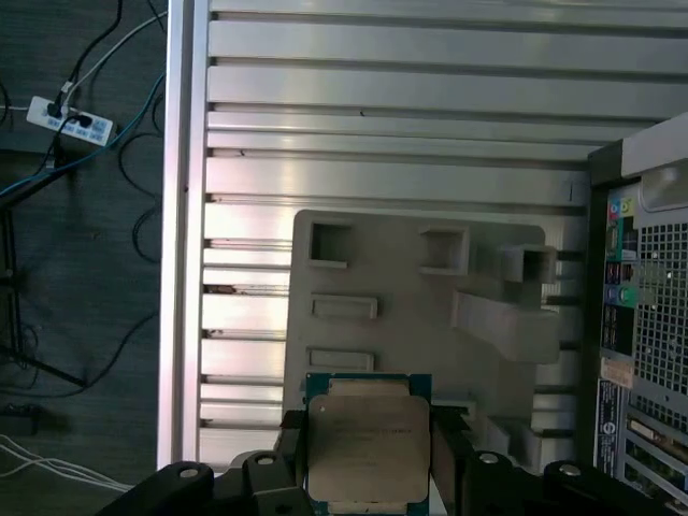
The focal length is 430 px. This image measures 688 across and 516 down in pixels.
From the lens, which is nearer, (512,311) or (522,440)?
(512,311)

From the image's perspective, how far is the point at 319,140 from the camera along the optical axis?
1.209 ft

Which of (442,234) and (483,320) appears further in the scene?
(442,234)

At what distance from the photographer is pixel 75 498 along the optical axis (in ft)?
3.986

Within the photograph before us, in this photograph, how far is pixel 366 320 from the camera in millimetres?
365

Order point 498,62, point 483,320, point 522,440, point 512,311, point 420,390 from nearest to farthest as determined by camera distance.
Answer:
point 420,390 < point 512,311 < point 483,320 < point 522,440 < point 498,62

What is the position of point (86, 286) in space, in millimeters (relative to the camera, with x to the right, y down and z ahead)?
(-713, 62, 1179)

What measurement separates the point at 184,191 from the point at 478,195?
25.8 cm

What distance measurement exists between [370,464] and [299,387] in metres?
0.219

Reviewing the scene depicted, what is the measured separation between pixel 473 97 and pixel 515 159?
0.065m

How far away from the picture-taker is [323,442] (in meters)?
0.149

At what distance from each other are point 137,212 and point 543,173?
1094 mm

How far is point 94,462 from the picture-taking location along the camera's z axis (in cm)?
121.0

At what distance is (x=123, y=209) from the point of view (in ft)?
3.838

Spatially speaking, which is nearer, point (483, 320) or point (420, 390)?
point (420, 390)

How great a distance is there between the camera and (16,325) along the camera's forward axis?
1161mm

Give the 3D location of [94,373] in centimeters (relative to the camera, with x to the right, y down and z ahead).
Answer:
(-70.0, 30.8, 119.0)

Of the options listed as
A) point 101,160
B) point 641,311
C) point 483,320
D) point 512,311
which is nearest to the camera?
point 512,311

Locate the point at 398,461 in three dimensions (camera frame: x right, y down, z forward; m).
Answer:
(0.020, 0.070, 0.149)

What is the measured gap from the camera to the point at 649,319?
0.300 m

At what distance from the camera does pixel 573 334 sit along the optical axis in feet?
1.220

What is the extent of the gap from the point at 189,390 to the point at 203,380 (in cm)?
1.5

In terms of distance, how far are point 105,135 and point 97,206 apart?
7.67 inches
